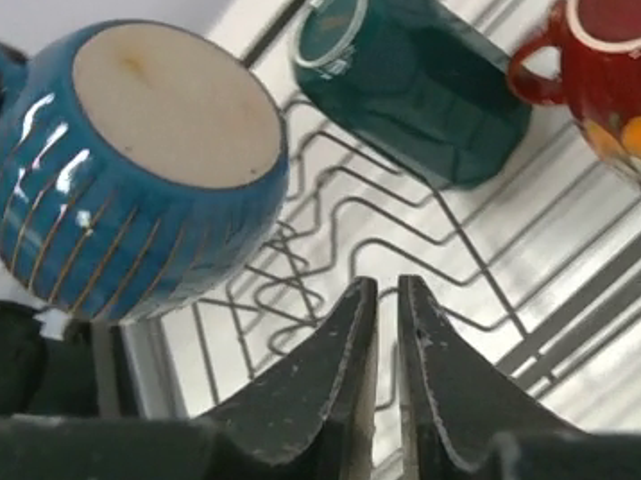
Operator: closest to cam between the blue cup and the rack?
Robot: blue cup
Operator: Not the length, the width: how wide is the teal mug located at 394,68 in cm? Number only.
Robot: 7.3
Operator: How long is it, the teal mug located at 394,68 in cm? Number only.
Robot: 12.9
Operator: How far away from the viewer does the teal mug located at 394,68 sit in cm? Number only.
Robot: 30.6
